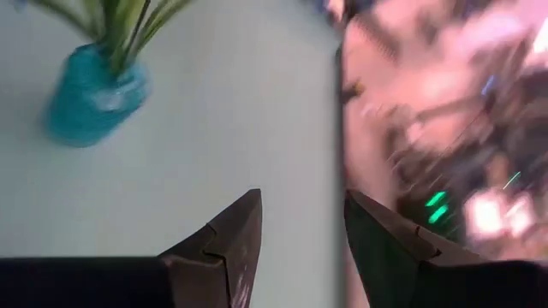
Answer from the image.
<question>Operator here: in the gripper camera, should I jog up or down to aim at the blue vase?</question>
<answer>up</answer>
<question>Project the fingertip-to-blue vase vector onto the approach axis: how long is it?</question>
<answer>around 10.1 cm</answer>
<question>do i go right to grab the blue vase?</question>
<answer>no</answer>
